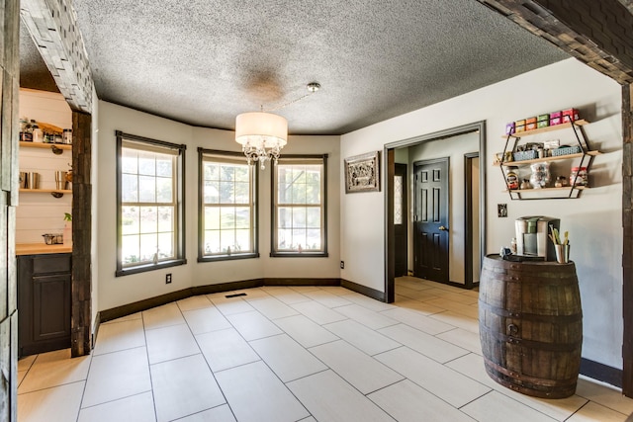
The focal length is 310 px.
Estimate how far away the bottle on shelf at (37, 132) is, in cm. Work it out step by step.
Edge pixels: (36, 123), (38, 142)
Real size ≈ 18.8 cm
Size in the image = √((38 − 36)² + (142 − 123)²) = 19 px
Distance = focal length × real size / size in the image = 310 × 18.8 / 19 = 306.7 cm
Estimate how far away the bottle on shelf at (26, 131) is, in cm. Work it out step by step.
Edge pixels: (26, 118), (26, 141)
Real size ≈ 22.0 cm
Size in the image = 141 − 118 = 23 px
Distance = focal length × real size / size in the image = 310 × 22.0 / 23 = 296.5 cm
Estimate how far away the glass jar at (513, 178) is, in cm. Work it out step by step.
Edge pixels: (510, 166), (513, 190)
Real size ≈ 20.8 cm
Size in the image = √((513 − 510)² + (190 − 166)²) = 24 px
Distance = focal length × real size / size in the image = 310 × 20.8 / 24 = 268.7 cm
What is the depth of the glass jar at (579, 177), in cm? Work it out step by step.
Edge pixels: (578, 166), (578, 185)
Real size ≈ 14.5 cm
Size in the image = 185 − 166 = 19 px
Distance = focal length × real size / size in the image = 310 × 14.5 / 19 = 236.6 cm
